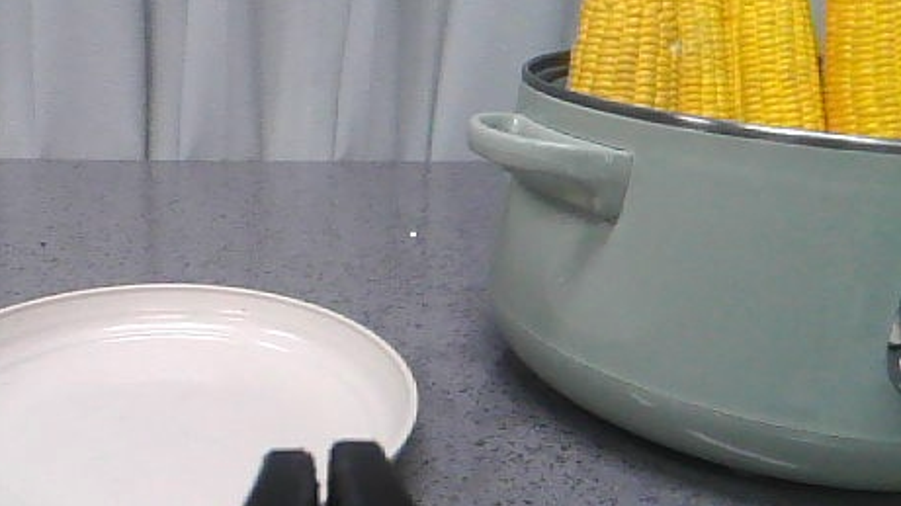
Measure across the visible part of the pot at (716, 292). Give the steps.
Physical size ~ 12.2 cm
Opposite edges: (709, 460), (724, 122)
Size in the image = sqrt((724 - 709)**2 + (460 - 122)**2) = 338 px
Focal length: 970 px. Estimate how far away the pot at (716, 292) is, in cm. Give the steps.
Distance from the camera = focal length * physical size / size in the image = 970 * 12.2 / 338 = 35.0 cm
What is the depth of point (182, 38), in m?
0.791
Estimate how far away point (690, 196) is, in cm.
33.1
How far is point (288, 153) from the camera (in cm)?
83.3
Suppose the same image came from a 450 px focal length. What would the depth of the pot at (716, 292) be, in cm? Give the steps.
Distance from the camera = focal length * physical size / size in the image = 450 * 12.2 / 338 = 16.2 cm
